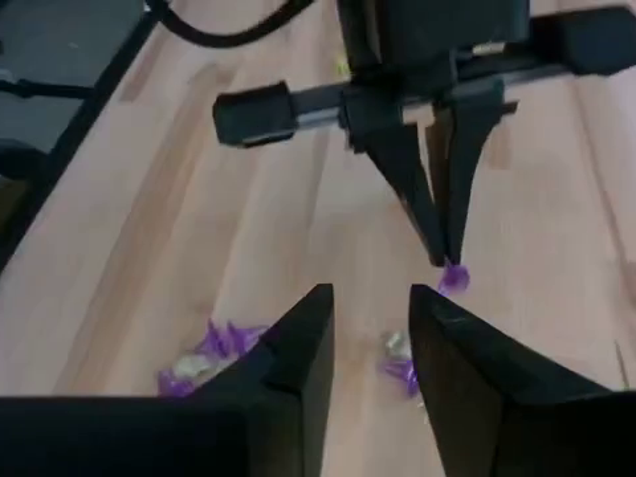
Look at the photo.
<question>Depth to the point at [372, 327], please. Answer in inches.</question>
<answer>The camera is 9.3 in from the point at [372, 327].</answer>
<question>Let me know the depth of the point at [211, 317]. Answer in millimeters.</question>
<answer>About 247 mm.</answer>
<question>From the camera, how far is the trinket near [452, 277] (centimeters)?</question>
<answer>20.2 cm, roughly.</answer>
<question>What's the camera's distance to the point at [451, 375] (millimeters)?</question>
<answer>Estimated at 77 mm.</answer>
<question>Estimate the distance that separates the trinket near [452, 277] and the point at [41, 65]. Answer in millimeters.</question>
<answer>Somewhere around 2154 mm.</answer>
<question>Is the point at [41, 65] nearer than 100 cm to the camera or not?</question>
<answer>No</answer>
